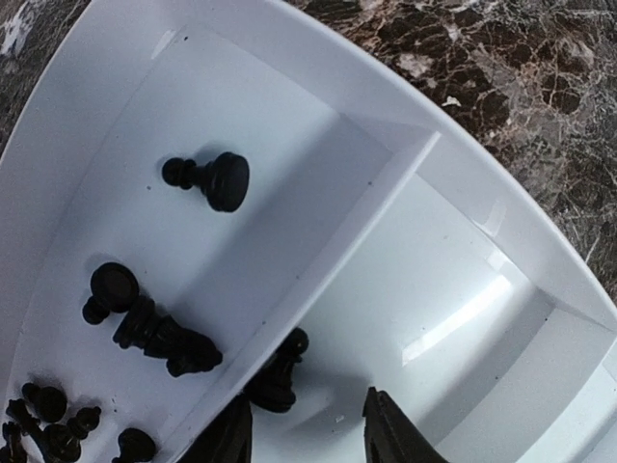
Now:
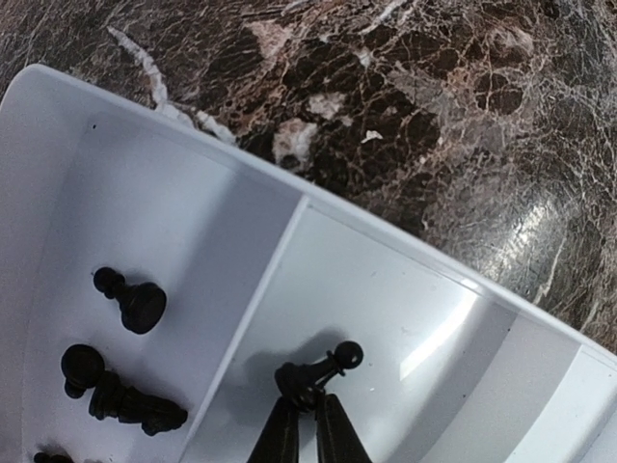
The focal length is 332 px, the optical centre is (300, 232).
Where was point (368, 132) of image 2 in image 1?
[449, 98]
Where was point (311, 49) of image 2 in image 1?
[407, 13]
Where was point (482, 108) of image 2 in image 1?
[546, 102]
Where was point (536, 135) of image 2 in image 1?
[586, 139]
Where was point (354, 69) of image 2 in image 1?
[443, 40]
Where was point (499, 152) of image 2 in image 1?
[555, 145]
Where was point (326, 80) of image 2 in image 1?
[417, 43]
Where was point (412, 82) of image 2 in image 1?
[490, 64]
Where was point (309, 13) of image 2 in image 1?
out of view
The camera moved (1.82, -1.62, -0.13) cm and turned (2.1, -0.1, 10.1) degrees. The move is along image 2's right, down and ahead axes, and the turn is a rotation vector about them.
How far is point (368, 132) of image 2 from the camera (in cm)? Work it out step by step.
Same point in image 1: (449, 98)
Lens distortion: too large to triangulate
Estimated depth: about 9.1 cm
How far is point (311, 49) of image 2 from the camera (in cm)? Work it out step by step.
Same point in image 1: (407, 13)
Lens distortion: too large to triangulate
Estimated depth: about 8.9 cm
